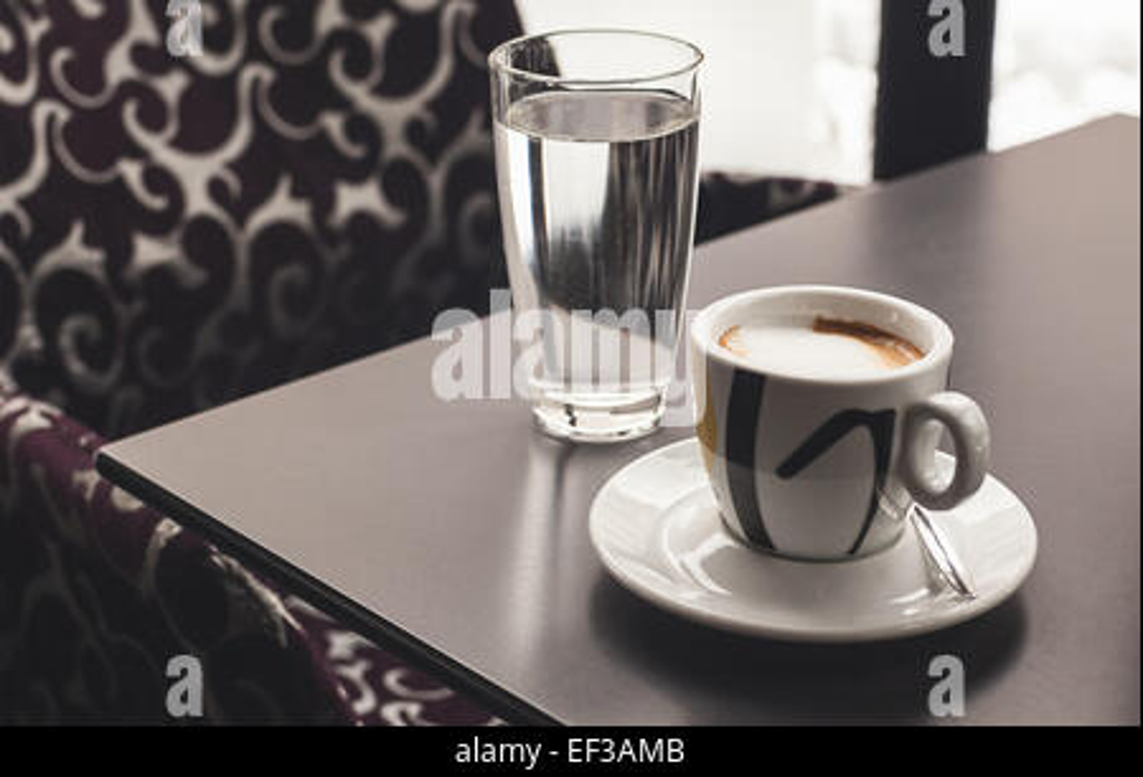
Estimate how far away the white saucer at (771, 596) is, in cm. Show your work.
Opposite edges: (588, 515), (1030, 574)
True span ≈ 15.3 cm
Span in the image = √((1030 - 588)² + (574 - 515)²) = 446 px
Focal length ≈ 2770 px
Depth = focal length × true span / span in the image = 2770 × 15.3 / 446 = 95.0 cm
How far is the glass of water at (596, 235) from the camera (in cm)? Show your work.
Opposite edges: (596, 28), (596, 442)
True span ≈ 15.7 cm
Span in the image = 442 - 28 = 414 px
Depth = focal length × true span / span in the image = 2770 × 15.7 / 414 = 105.0 cm
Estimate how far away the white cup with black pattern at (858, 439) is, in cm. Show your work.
Opposite edges: (695, 426), (989, 426)
True span ≈ 9.9 cm
Span in the image = 989 - 695 = 294 px
Depth = focal length × true span / span in the image = 2770 × 9.9 / 294 = 93.3 cm
